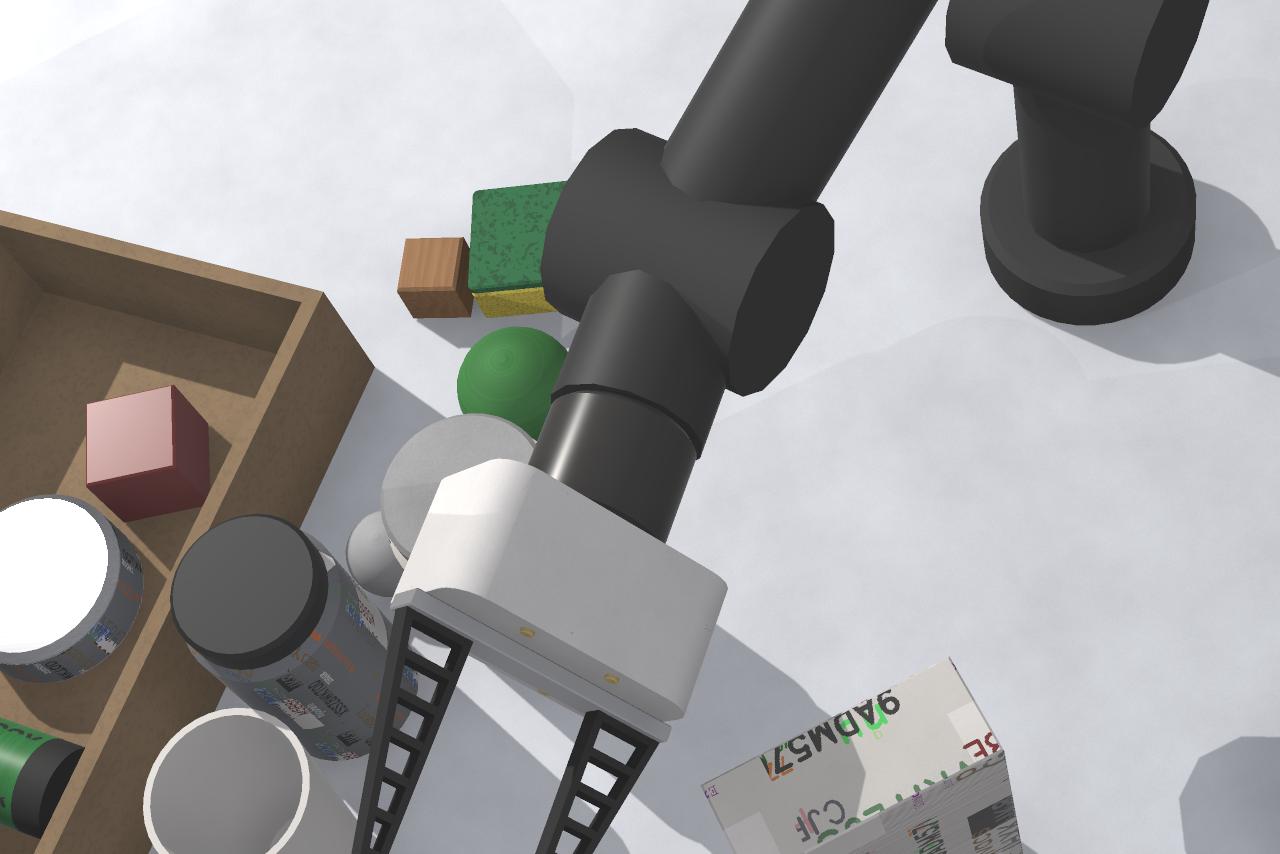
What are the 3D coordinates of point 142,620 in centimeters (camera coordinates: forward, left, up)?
(99.5, 23.5, -9.1)

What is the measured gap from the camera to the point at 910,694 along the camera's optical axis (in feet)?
2.300

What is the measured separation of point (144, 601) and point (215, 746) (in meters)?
0.154

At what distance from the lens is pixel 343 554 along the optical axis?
0.992 meters

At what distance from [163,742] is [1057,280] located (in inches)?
17.56

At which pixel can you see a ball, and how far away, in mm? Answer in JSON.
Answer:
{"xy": [511, 376], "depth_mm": 951}

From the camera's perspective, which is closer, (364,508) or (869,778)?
(869,778)

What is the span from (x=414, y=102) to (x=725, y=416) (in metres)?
0.257

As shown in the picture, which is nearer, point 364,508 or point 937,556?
point 937,556

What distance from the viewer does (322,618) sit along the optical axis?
2.785 ft

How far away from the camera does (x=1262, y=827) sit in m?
0.850

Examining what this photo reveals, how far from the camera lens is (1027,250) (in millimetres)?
948

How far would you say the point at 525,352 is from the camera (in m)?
0.956

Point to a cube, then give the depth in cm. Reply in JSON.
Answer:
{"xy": [147, 453], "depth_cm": 98.3}

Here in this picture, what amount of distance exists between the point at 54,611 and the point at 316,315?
0.181 m

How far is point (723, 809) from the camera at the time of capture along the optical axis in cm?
69.7

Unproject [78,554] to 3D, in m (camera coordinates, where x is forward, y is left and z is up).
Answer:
(0.978, 0.260, -0.059)

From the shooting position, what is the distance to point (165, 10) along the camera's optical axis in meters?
1.165

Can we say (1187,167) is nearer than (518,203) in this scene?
Yes
